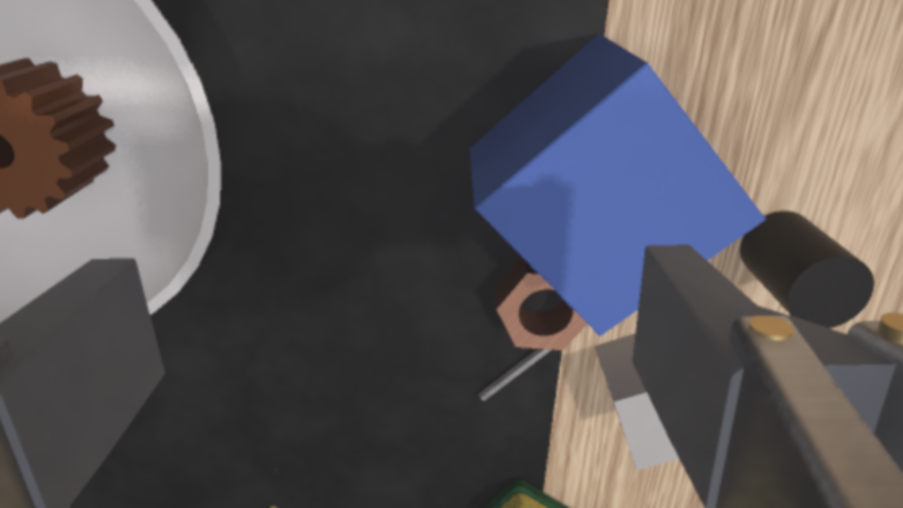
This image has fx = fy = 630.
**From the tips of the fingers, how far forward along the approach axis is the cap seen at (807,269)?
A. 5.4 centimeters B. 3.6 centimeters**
A

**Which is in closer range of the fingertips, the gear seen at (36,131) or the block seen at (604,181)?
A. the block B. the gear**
A

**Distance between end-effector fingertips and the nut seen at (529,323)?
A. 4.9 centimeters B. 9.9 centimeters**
B

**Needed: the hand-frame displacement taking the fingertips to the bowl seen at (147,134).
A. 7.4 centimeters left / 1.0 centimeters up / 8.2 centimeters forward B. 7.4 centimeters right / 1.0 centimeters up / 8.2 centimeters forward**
A

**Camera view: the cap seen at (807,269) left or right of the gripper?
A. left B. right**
B

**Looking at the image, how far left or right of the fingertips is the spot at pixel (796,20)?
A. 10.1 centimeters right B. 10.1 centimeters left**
A

